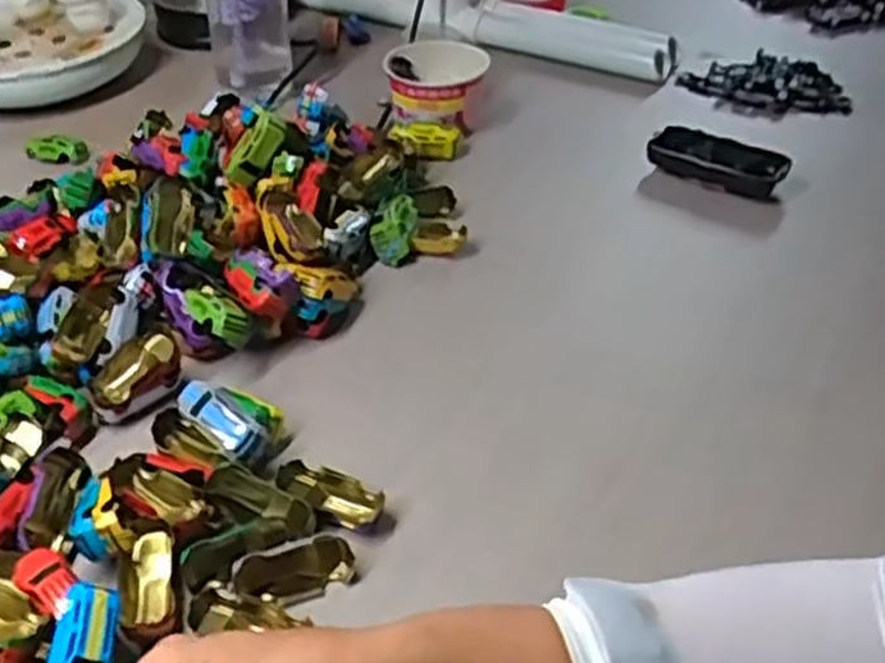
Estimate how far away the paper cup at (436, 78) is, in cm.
86.0
